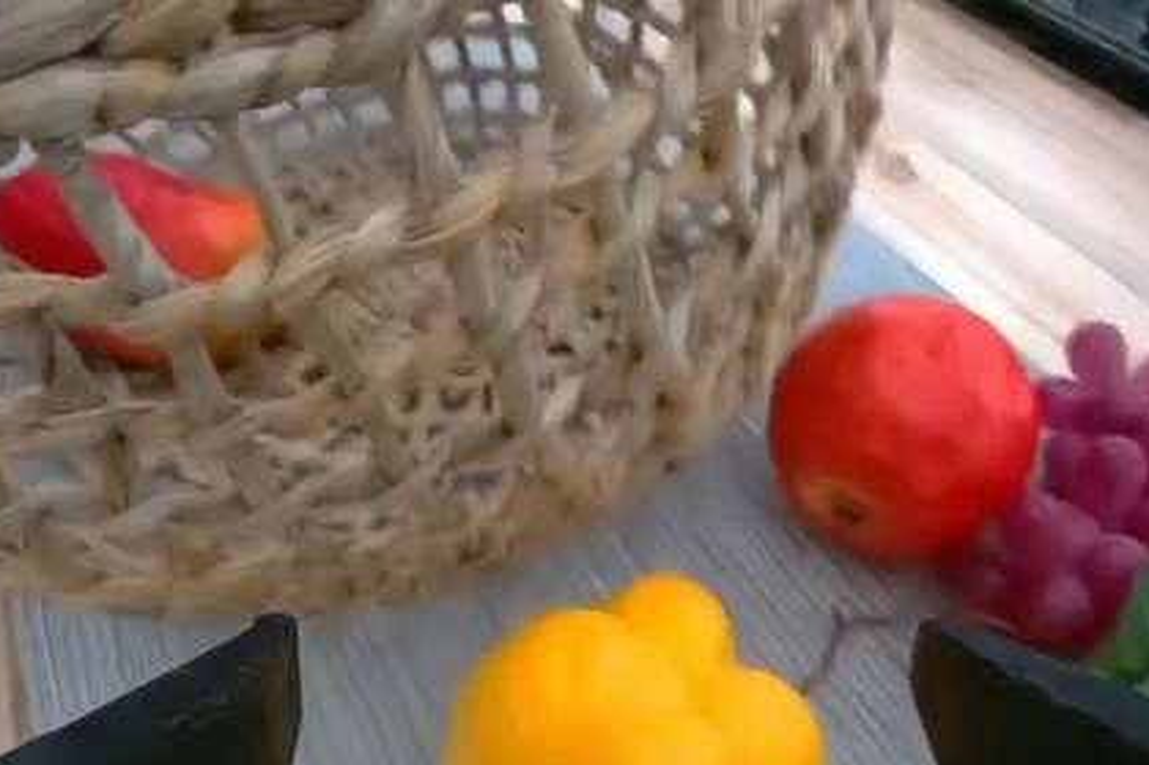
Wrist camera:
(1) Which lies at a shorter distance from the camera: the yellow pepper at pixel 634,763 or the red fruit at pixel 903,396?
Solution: the yellow pepper
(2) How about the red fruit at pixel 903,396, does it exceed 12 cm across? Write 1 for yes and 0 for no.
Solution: 0
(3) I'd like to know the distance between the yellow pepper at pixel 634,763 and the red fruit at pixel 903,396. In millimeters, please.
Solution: ~129 mm
